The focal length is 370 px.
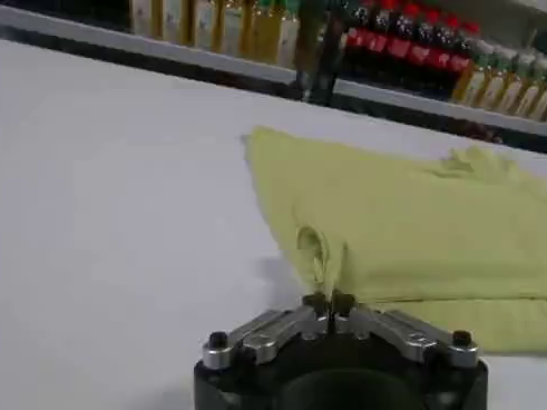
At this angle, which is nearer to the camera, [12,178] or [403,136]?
[12,178]

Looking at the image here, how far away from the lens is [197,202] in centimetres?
29.0

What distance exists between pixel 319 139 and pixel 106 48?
94.6 centimetres

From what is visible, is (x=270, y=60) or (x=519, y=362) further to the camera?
(x=270, y=60)

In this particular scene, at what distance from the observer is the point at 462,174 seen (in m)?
0.465

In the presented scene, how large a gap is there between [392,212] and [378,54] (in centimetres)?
87.1

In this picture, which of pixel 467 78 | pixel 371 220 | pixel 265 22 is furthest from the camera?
pixel 467 78

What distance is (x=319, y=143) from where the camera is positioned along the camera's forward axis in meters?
0.432

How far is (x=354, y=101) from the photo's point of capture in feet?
4.273

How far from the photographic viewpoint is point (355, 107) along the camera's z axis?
1.309 metres

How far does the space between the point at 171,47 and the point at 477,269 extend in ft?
2.977

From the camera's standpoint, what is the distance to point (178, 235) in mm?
253

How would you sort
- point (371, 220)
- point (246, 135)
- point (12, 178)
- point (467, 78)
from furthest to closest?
point (467, 78) → point (246, 135) → point (371, 220) → point (12, 178)

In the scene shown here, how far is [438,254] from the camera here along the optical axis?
0.292m

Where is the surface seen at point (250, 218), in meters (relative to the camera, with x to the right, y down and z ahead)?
(-0.017, 0.011, 0.286)

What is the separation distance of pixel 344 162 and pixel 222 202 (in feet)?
0.555

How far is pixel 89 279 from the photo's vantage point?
8.19 inches

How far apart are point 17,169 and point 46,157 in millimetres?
25

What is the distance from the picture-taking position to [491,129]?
140.2 centimetres

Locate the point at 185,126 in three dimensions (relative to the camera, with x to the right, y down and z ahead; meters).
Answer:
(-0.093, -0.084, 0.403)

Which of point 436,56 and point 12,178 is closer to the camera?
point 12,178

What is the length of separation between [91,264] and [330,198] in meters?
0.200

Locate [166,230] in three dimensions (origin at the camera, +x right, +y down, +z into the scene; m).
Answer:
(-0.071, 0.017, 0.256)
